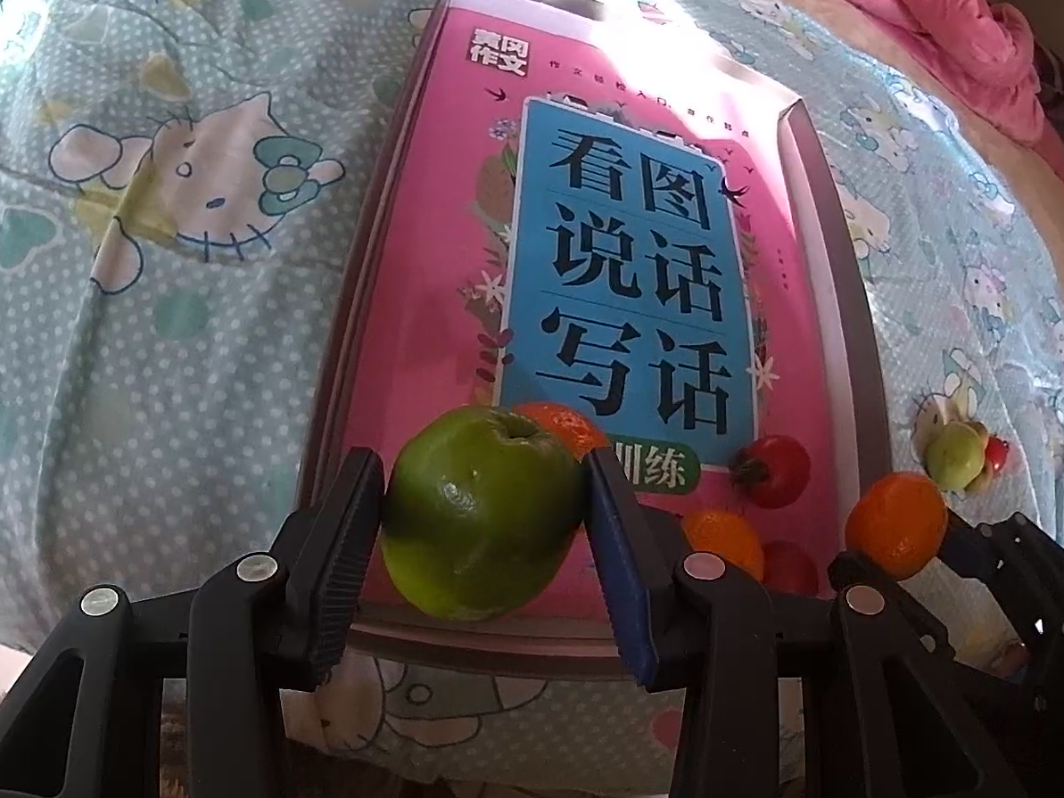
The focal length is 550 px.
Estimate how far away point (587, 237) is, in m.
0.22
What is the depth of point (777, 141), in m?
0.29
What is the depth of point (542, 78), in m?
0.25
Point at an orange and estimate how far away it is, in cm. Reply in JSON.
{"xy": [896, 525], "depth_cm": 13.5}
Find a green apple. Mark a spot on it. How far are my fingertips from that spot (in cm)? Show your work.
Where the fingertips would meet: at (486, 464), depth ~ 13.1 cm
Green apple: at (485, 497), depth ~ 9.9 cm
Ahead = object depth - fingertip depth = 9.9 - 13.1 = -3.2 cm
Right of the fingertips ~ 0.0 cm
Down from the fingertips ~ -0.2 cm
Distance = sqrt(ahead**2 + right**2 + down**2) = sqrt((-3.2)**2 + 0.0**2 + (-0.2)**2) = 3.2 cm
